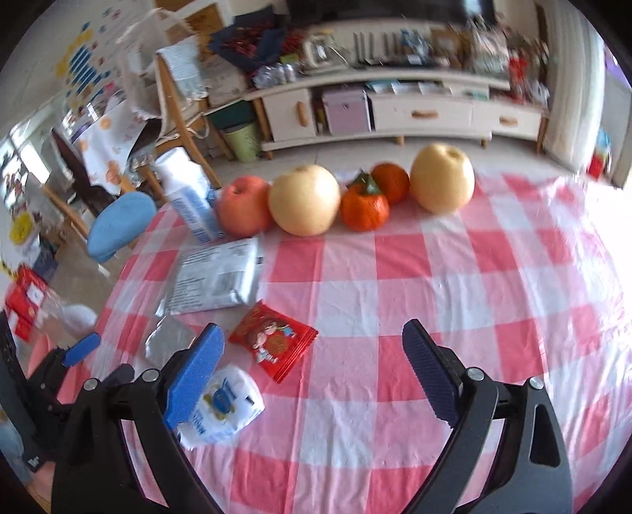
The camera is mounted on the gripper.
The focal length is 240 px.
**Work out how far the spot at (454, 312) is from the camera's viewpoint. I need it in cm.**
Roughly 18.7 centimeters from the viewpoint.

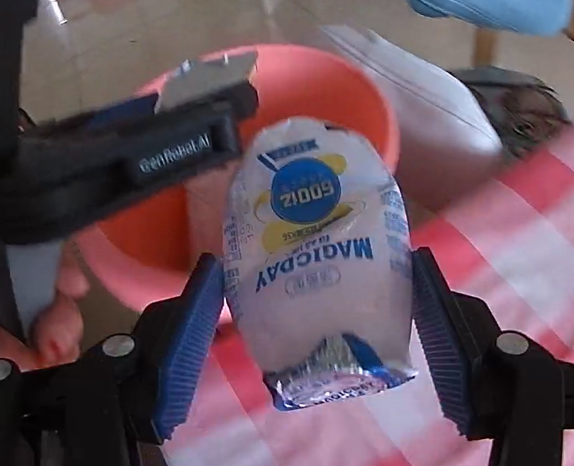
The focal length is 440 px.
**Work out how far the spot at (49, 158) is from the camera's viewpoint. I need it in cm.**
Roughly 10.5 centimeters from the viewpoint.

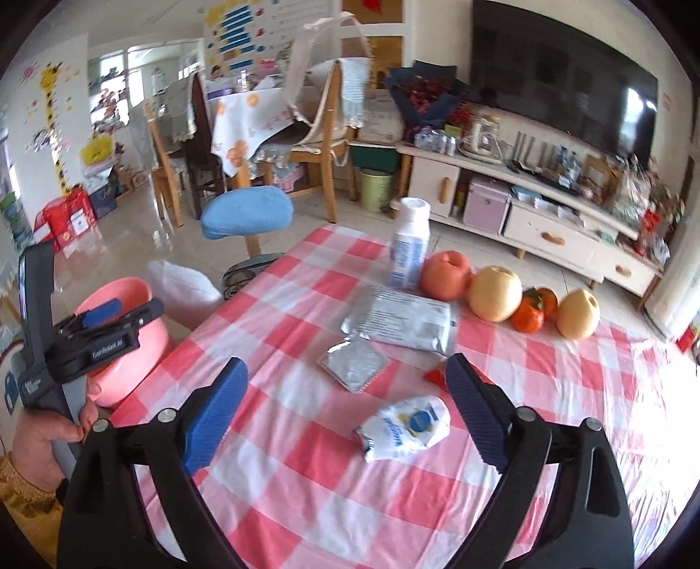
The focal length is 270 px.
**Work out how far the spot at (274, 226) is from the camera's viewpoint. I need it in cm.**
Roughly 75.0 centimeters from the viewpoint.

